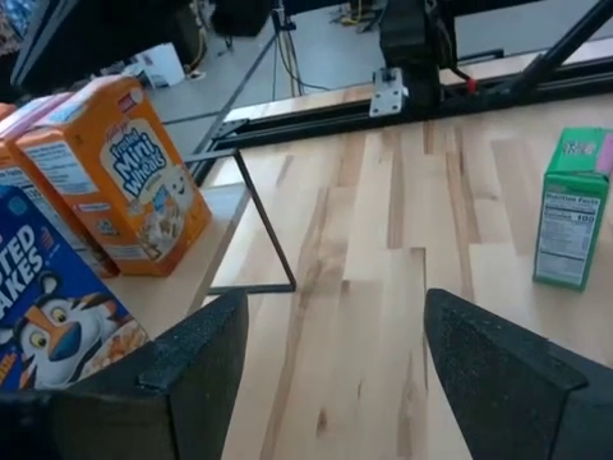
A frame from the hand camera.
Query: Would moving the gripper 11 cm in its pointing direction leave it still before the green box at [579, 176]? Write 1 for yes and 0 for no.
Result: 1
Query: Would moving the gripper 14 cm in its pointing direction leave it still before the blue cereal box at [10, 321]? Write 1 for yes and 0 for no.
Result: 0
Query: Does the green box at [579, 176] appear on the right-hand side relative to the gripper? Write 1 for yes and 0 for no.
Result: 1
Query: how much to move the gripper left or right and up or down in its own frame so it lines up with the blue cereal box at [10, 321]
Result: It's 140 mm left and 44 mm down.
